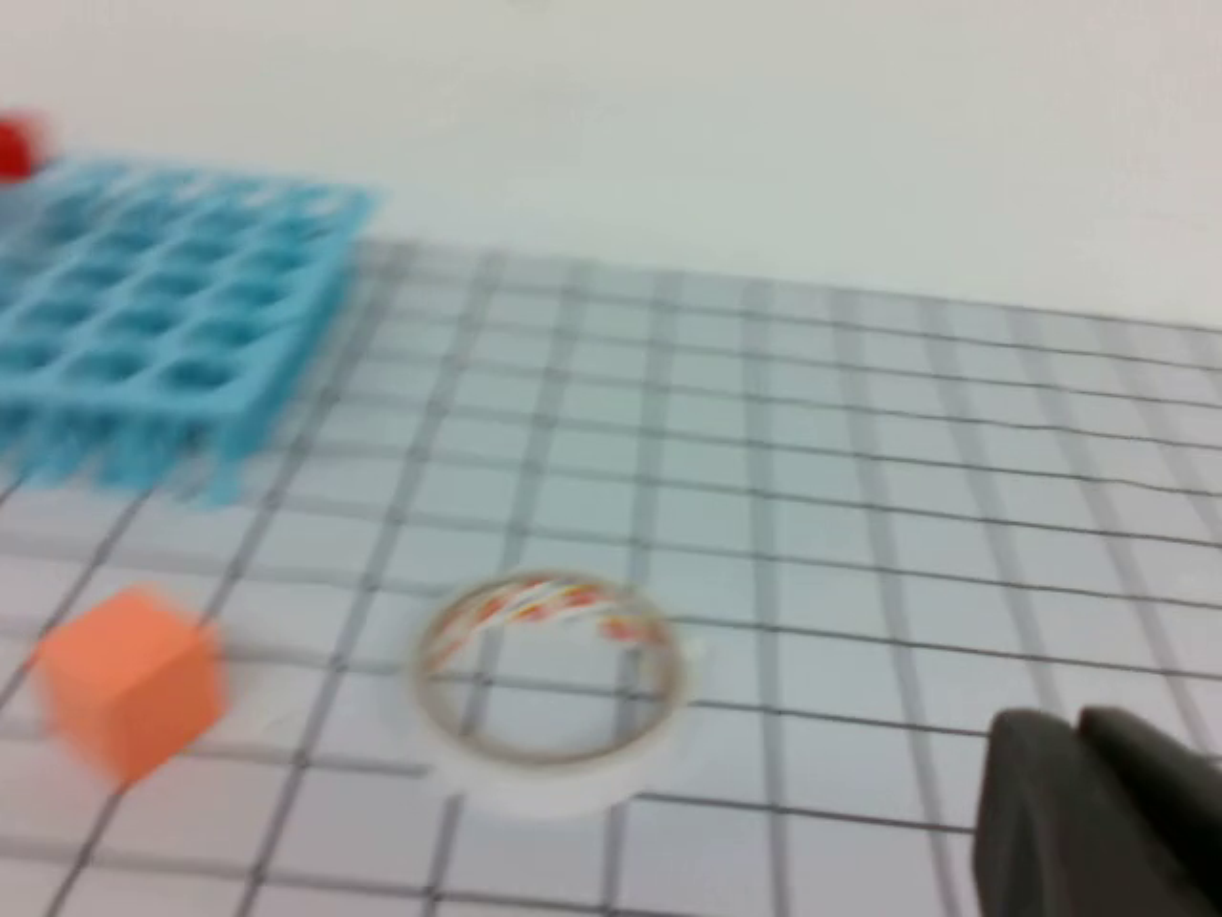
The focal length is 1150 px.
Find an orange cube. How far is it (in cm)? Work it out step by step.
Location: (126, 677)
Edge pixels: (57, 735), (201, 625)
Apparent size = √((201 − 57)² + (735 − 625)²) = 181 px
Physical size ≈ 5.3 cm
Distance from the camera = focal length × physical size ÷ apparent size = 1150 × 5.3 ÷ 181 = 33.7 cm
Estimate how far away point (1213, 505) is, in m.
0.510
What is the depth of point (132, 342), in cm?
44.8
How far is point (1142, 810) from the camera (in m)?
0.091
